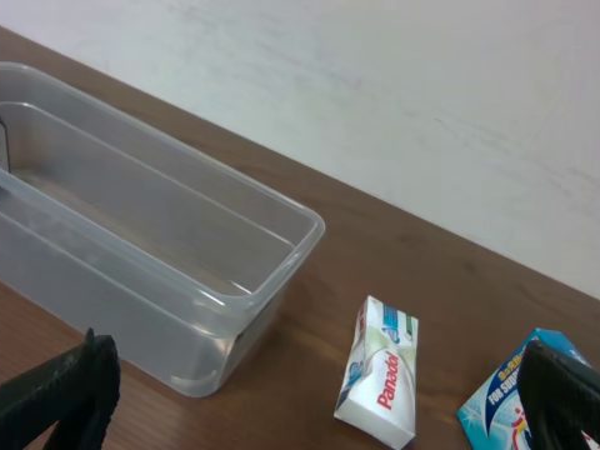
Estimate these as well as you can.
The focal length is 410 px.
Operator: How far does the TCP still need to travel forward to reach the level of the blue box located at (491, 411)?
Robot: Only counting the approach direction, the blue box located at (491, 411) is forward of the fingertip plane by 135 mm.
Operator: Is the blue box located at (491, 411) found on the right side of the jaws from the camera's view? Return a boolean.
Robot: True
